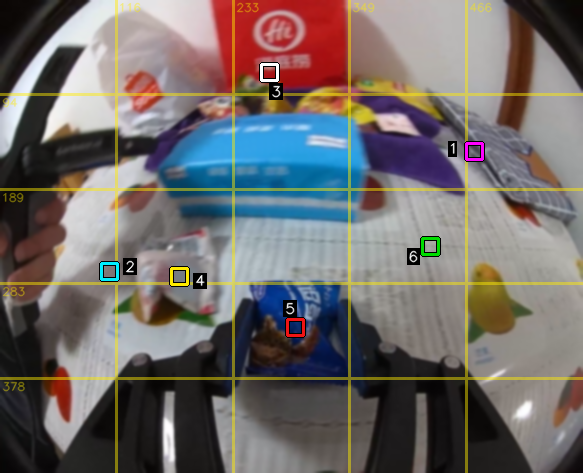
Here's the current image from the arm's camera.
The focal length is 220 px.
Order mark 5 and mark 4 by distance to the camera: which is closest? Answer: mark 5
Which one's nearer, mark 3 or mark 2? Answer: mark 2
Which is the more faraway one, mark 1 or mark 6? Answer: mark 1
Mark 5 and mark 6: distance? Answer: 0.12 m
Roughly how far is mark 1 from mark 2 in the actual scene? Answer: 0.47 m
